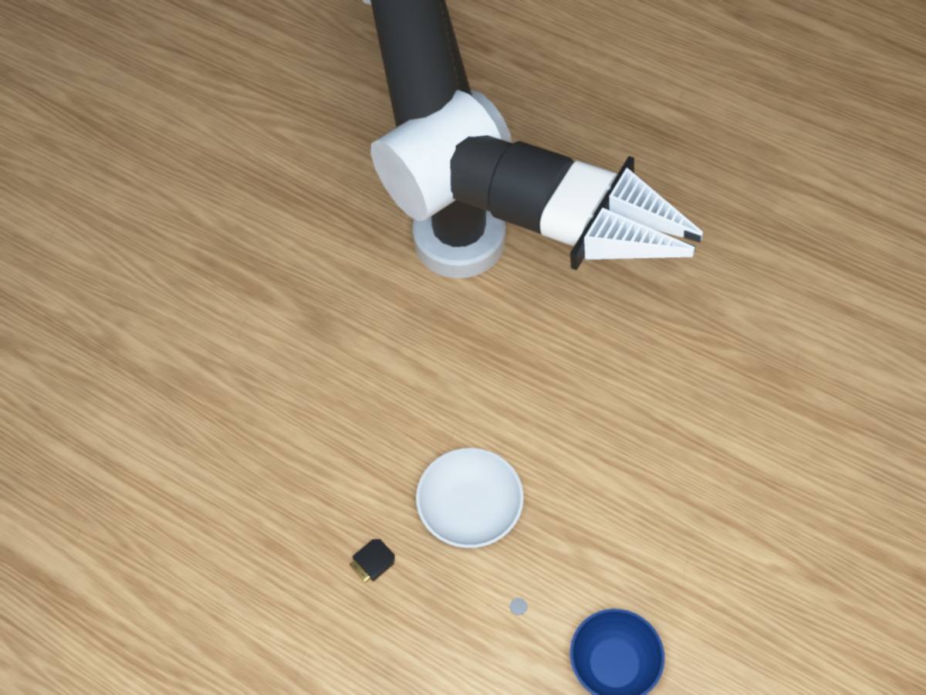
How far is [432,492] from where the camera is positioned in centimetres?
127.3

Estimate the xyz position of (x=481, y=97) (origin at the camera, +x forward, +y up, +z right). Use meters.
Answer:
(1.271, 0.267, 0.020)

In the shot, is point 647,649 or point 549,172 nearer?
point 549,172

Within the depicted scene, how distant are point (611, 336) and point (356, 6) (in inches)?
24.56

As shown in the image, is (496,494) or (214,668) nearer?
(214,668)

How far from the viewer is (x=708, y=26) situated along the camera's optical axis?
1618 millimetres

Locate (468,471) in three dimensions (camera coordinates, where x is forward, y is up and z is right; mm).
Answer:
(1288, -134, 5)

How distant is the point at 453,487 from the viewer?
1283 millimetres

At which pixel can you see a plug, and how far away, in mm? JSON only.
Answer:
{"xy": [372, 561], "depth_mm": 1236}

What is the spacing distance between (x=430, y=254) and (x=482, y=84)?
30.3 centimetres

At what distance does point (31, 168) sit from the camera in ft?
4.991

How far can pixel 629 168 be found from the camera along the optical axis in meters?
1.044

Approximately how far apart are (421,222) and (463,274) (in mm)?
80

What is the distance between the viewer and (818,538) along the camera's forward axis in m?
1.249

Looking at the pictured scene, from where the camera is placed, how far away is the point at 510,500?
1.265 m

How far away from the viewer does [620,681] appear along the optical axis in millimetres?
1175

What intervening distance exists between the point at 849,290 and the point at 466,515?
0.532 m
